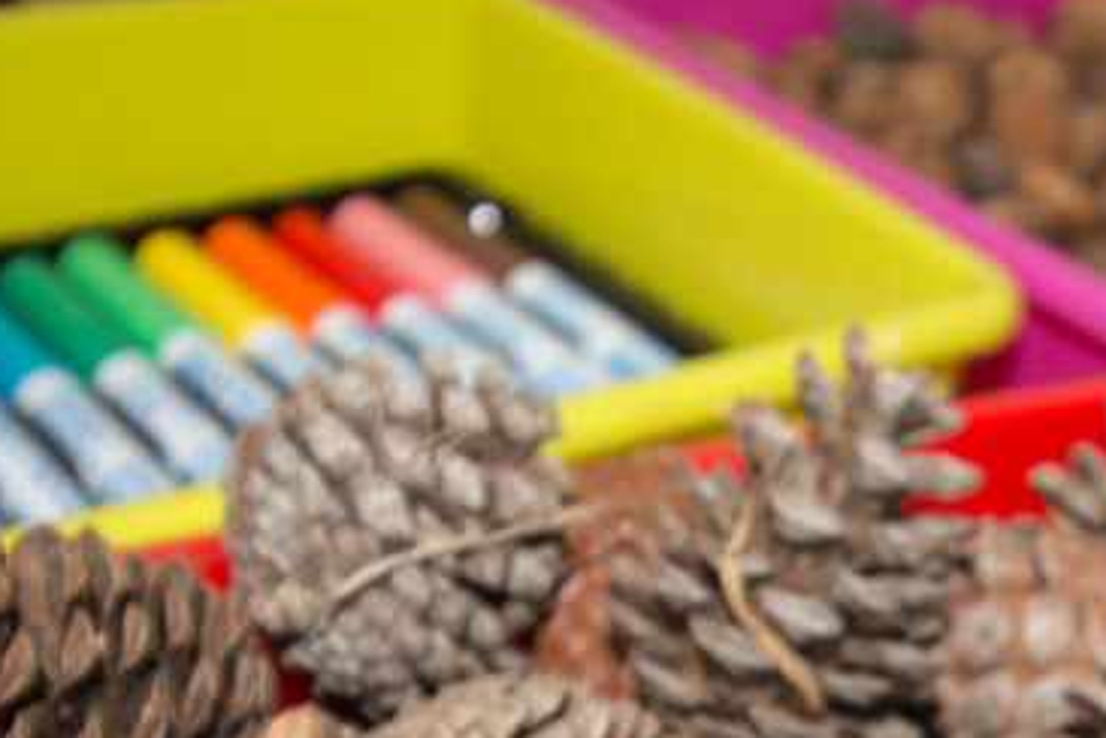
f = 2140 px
### Give me the depth of the brown pinecone near (x=40, y=666). No need to be exact. Don't use digits.
Twenty-six centimetres.

### distance from camera to the marker pen near (x=424, y=282)? No need to be exact. Don't use digits.
Fifty-one centimetres.

### How far apart, point to point, are the colorful craft supply near (x=539, y=285) and the dry stick near (x=442, y=551)? No need to be exact. Don't use digits.
Twenty-two centimetres.

### How far from the camera would you say the dry stick near (x=442, y=551) is? No need to be exact. Don't use digits.
Thirty centimetres.

### Which is closer to where the photo was taken from, pixel (x=364, y=660) or the colorful craft supply near (x=539, y=285)?
Pixel (x=364, y=660).

